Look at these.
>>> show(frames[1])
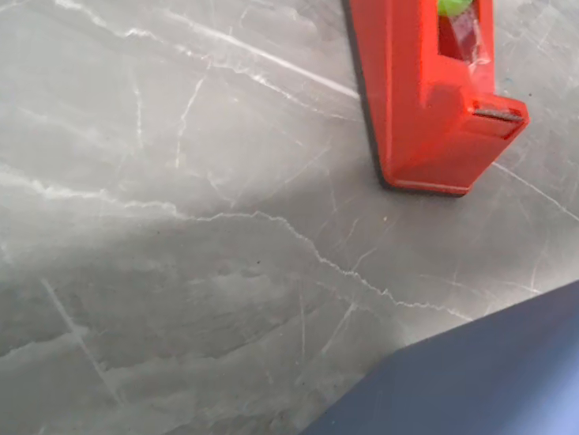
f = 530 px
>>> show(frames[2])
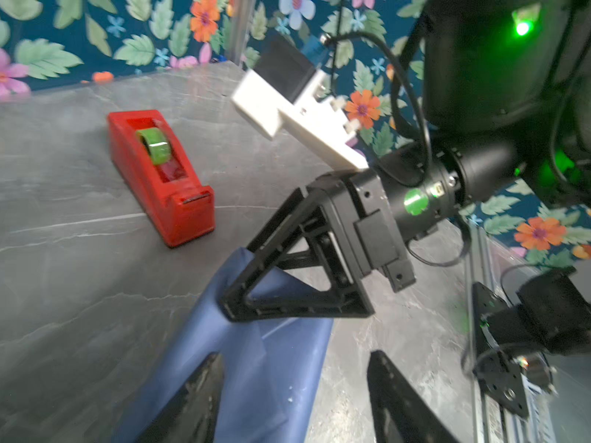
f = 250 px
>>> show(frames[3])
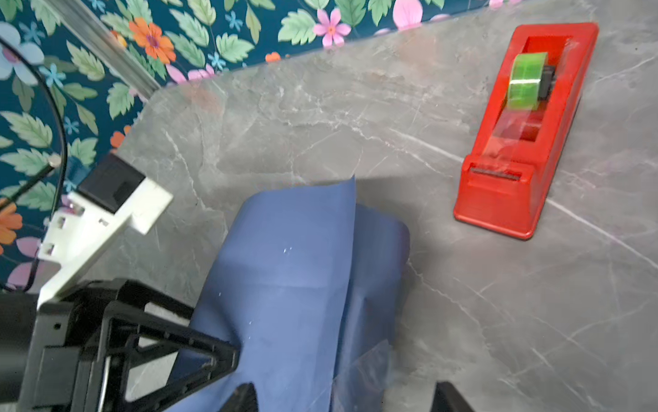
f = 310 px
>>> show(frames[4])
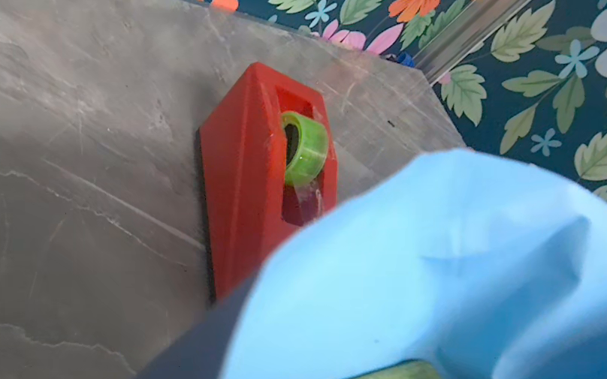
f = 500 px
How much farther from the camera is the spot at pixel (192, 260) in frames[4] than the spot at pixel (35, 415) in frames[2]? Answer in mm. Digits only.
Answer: 121
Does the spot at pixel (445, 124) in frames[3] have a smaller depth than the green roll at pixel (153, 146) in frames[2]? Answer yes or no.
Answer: no
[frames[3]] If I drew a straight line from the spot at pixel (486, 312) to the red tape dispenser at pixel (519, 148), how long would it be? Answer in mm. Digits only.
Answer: 115
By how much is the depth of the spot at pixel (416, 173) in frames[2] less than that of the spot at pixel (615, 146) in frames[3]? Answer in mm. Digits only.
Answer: 85
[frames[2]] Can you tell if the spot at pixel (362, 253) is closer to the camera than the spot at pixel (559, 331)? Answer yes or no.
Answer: yes
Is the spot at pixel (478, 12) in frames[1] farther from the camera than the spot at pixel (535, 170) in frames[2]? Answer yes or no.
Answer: yes
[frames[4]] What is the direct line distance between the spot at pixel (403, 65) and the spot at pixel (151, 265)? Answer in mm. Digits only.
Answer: 553
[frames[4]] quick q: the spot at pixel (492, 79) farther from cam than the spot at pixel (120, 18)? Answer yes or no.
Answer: yes
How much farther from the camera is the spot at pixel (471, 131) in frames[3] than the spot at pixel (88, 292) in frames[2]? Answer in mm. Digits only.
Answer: 69
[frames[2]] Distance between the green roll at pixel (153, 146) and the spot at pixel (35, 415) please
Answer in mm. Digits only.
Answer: 233
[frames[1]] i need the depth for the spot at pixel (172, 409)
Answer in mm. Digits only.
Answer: 204
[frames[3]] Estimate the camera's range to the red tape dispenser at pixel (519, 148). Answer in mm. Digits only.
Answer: 217
